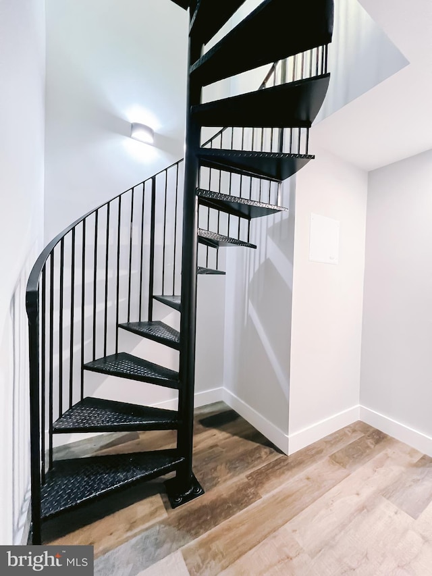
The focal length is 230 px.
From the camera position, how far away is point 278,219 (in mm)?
1954

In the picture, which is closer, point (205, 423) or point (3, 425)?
point (3, 425)

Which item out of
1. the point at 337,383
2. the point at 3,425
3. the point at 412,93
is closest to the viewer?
the point at 3,425

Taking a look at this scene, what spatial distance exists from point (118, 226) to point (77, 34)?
162 centimetres

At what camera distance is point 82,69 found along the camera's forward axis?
1908mm

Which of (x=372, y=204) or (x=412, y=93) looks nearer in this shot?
(x=412, y=93)

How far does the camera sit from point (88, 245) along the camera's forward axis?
6.31 ft

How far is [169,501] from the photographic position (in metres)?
1.43

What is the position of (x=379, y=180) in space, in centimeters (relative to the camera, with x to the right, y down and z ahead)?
(157, -103, 218)

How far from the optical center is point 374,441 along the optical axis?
1.98m

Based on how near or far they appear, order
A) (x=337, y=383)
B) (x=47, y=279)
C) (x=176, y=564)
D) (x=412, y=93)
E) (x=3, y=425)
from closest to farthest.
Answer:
(x=3, y=425)
(x=176, y=564)
(x=412, y=93)
(x=47, y=279)
(x=337, y=383)

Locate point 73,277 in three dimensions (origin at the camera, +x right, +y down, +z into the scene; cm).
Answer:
(-97, -7, 155)

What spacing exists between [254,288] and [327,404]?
124 cm

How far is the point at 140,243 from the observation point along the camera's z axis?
2.14 metres

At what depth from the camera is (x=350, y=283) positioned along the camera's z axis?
2.19m

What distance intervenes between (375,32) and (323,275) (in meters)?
1.57

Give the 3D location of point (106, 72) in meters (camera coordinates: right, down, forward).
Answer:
(-0.96, -1.89, 2.00)

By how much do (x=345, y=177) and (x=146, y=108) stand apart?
1972 mm

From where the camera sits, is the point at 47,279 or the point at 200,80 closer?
the point at 200,80

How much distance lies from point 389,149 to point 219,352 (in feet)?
8.17

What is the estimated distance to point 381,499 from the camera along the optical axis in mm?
1448

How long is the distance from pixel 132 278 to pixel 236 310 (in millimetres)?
1124

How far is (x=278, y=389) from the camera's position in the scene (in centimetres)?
194
